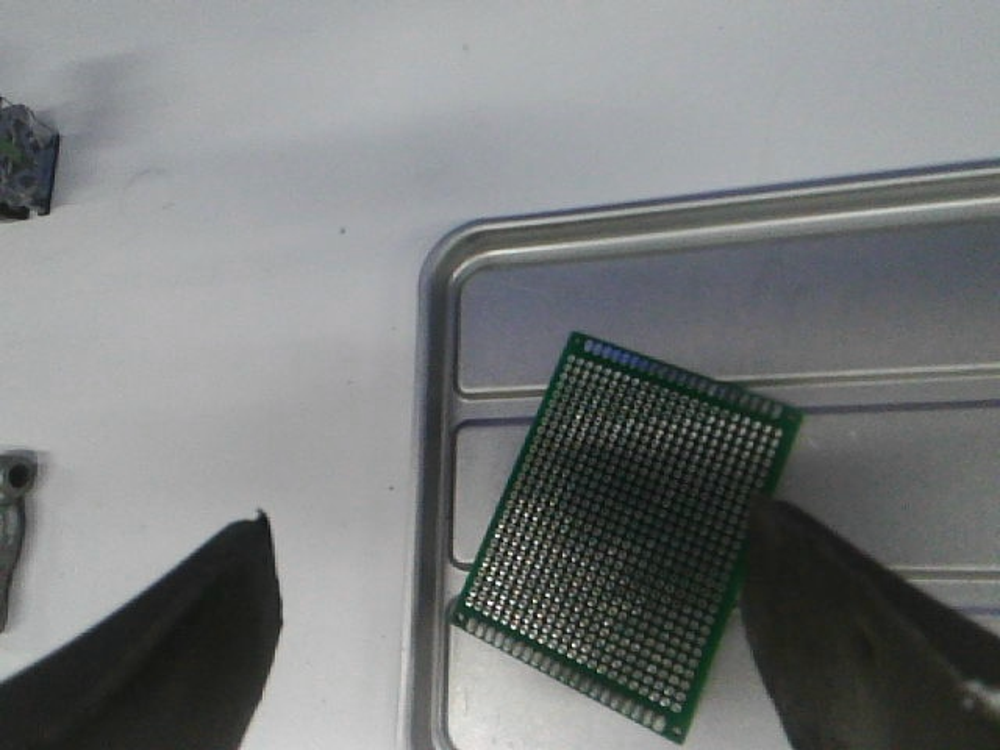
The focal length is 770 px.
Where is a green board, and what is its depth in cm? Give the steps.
Location: (605, 577)
Edge pixels: (565, 684), (687, 372)
Apparent size = √((687 - 565)² + (684 - 372)²) = 335 px
Actual size ≈ 8.1 cm
Distance = focal length · actual size / apparent size = 770 · 8.1 / 335 = 18.6 cm
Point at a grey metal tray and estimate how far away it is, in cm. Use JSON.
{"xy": [841, 297], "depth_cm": 19.1}
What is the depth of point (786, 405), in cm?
18.8
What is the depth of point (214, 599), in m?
0.094
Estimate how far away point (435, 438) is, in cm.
20.6
